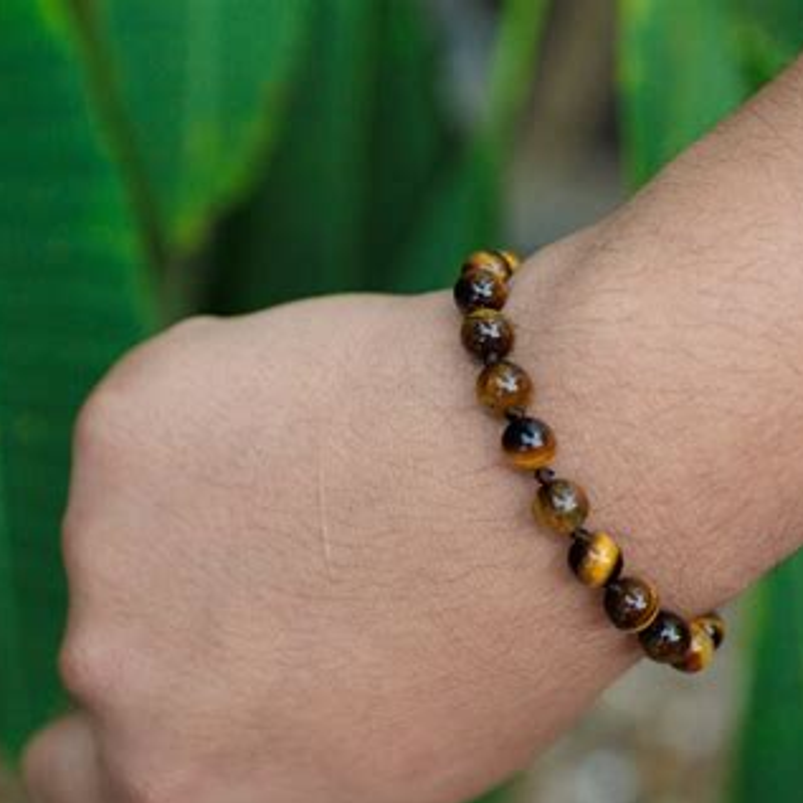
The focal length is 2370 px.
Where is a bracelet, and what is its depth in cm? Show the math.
Pixel: (556, 490)
Endpoints: (459, 277), (677, 667)
Apparent size = sqrt((677 - 459)^2 + (667 - 277)^2) = 447 px
Physical size ≈ 6.4 cm
Distance from the camera = focal length * physical size / apparent size = 2370 * 6.4 / 447 = 33.9 cm
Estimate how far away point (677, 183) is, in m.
0.342
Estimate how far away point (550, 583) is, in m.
0.347
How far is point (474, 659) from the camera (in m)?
0.351
